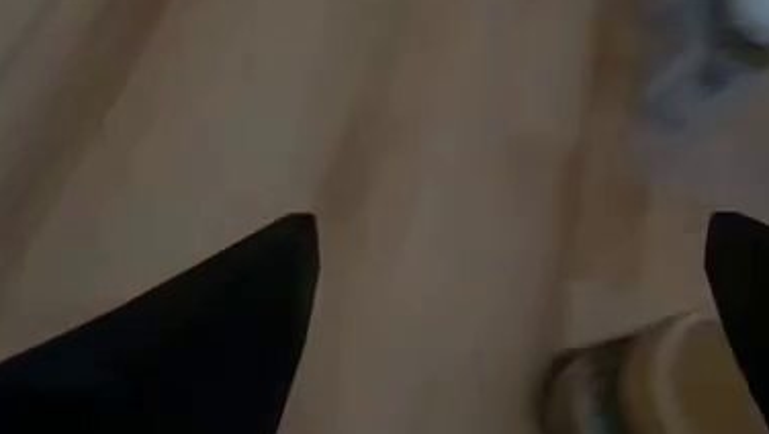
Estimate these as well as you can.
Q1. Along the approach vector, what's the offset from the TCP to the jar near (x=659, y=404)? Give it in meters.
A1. About 0.089 meters.

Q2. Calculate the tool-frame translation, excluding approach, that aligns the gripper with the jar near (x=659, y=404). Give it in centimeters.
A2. Go 6.0 centimeters to the right and 11.3 centimeters down.

